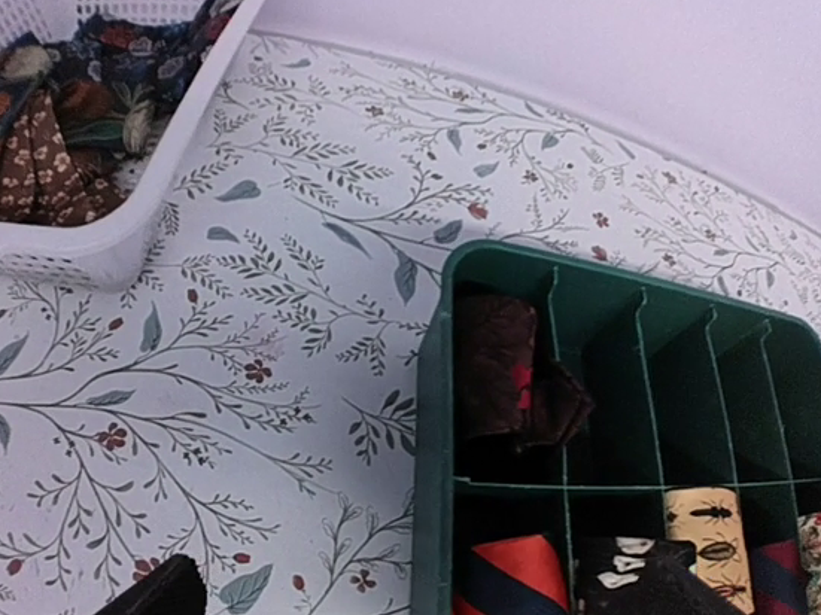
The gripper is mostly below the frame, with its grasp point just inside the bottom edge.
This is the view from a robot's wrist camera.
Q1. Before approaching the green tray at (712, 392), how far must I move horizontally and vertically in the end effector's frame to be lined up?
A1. right 17.8 cm, down 6.3 cm

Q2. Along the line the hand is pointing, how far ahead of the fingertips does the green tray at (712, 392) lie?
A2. approx. 17.0 cm

